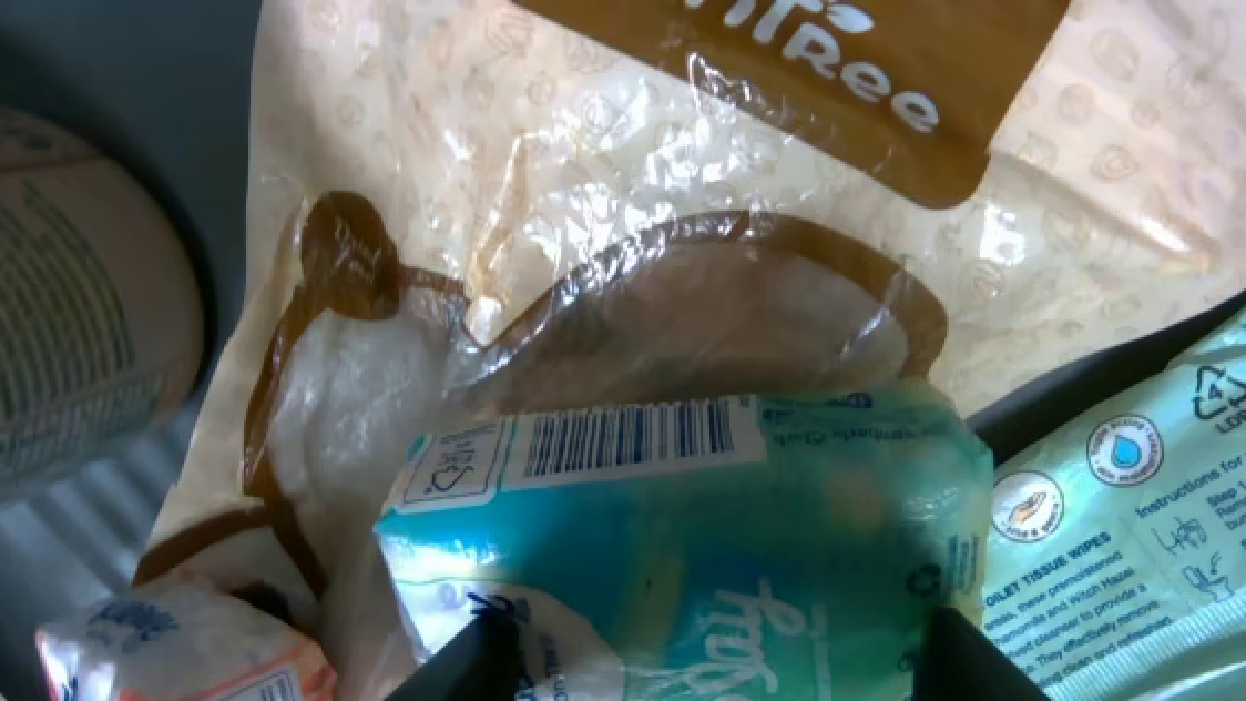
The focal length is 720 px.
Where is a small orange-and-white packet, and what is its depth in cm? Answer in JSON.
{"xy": [182, 688], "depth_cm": 11.0}
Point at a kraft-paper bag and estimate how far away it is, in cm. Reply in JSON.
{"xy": [1045, 134], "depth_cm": 9.6}
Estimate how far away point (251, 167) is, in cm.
12.4
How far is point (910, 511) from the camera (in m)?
0.086
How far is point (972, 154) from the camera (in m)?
0.095
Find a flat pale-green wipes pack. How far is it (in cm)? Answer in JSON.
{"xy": [1189, 557], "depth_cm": 11.6}
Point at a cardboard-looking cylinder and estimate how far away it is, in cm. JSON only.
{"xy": [69, 291], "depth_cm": 10.9}
